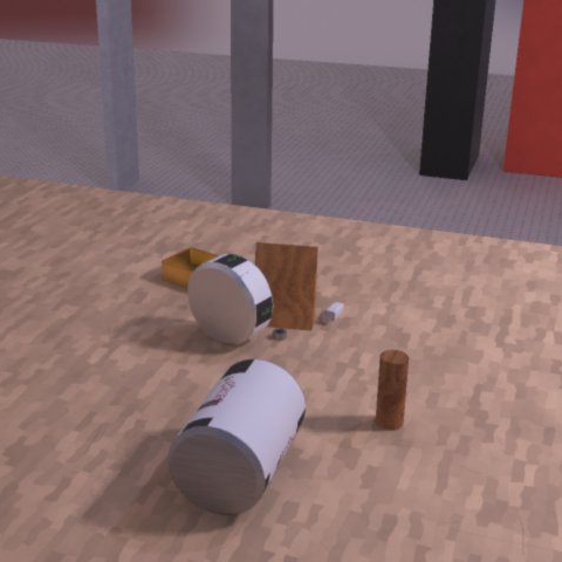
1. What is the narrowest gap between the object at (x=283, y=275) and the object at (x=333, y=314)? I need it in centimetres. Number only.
0.8
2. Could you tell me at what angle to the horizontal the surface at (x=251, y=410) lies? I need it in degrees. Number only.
24
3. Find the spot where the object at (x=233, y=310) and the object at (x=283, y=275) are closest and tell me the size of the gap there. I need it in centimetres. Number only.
1.7
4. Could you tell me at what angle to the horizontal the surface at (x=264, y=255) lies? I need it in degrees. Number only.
70
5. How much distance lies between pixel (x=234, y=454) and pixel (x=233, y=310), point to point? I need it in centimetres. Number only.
25.3
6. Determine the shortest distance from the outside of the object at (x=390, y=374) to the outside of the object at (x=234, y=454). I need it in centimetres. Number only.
7.0
